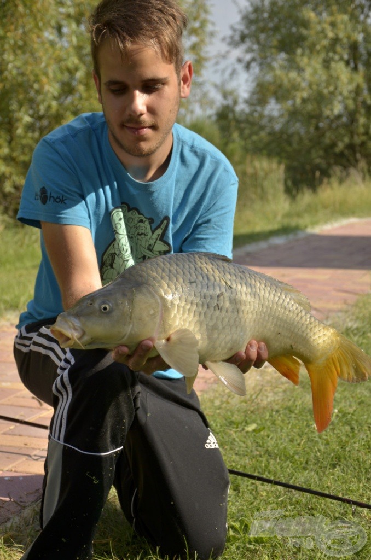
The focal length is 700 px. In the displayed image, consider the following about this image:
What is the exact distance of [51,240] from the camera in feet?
7.01

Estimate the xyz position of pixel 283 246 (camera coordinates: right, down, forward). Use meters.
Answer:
(1.07, -0.36, 7.73)

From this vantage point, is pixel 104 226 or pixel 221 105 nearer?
pixel 104 226

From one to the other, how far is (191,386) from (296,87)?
1831 centimetres

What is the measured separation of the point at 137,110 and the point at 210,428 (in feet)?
4.32

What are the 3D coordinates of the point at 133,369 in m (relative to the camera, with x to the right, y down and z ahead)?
(-0.13, 0.23, 1.78)

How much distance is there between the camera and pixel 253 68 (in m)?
21.9

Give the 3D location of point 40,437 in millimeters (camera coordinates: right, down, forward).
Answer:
(-575, 625, 2795)

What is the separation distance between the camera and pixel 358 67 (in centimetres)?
2020

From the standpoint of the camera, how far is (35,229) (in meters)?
7.79

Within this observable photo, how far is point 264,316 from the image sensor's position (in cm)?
191

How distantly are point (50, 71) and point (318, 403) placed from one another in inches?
246

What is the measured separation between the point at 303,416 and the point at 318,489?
1.99 ft

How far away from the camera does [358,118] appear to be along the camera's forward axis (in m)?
20.2

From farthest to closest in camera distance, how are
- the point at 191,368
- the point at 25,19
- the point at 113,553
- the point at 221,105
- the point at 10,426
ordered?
the point at 221,105, the point at 25,19, the point at 10,426, the point at 113,553, the point at 191,368

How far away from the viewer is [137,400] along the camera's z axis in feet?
6.41

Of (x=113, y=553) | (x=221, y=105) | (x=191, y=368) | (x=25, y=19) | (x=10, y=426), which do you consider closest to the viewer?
(x=191, y=368)

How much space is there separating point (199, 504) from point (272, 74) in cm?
1819

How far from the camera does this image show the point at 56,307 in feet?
7.63

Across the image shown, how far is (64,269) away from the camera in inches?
80.9

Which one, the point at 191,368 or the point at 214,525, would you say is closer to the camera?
the point at 191,368

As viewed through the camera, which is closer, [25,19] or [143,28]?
[143,28]

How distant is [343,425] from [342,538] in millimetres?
808
